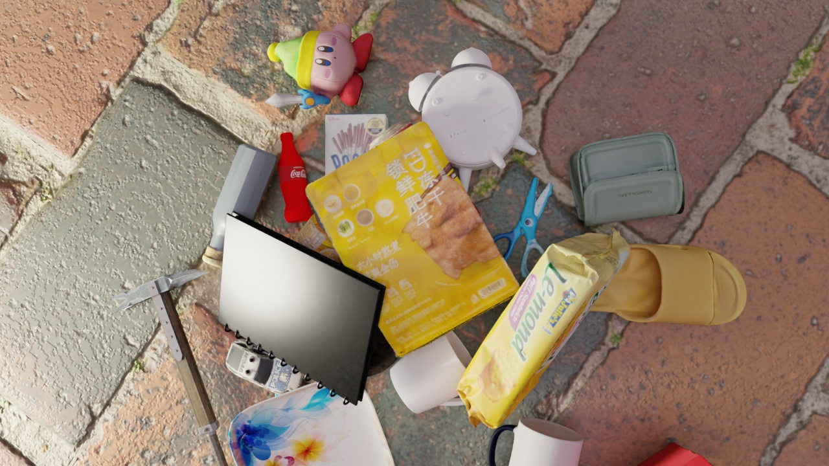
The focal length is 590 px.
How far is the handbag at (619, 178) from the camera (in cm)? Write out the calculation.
Edge pixels: (571, 188), (680, 173)
Real size across the view ≈ 13.7 cm
Size in pixels = sqrt((680 - 571)^2 + (188 - 173)^2) = 110 px
Distance = focal length * real size / size in pixels = 590 * 13.7 / 110 = 73.5 cm
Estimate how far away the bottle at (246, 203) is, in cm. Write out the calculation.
Edge pixels: (259, 149), (213, 265)
Real size across the view ≈ 16.4 cm
Size in pixels = sqrt((259 - 213)^2 + (265 - 149)^2) = 125 px
Distance = focal length * real size / size in pixels = 590 * 16.4 / 125 = 77.4 cm
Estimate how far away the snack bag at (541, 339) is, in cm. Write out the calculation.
Edge pixels: (614, 230), (474, 425)
Real size across the view ≈ 26.8 cm
Size in pixels = sqrt((614 - 474)^2 + (425 - 230)^2) = 240 px
Distance = focal length * real size / size in pixels = 590 * 26.8 / 240 = 65.9 cm
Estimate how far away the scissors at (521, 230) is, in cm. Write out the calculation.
Edge pixels: (553, 186), (504, 259)
Real size across the view ≈ 11.5 cm
Size in pixels = sqrt((553 - 504)^2 + (259 - 186)^2) = 88 px
Distance = focal length * real size / size in pixels = 590 * 11.5 / 88 = 77.1 cm
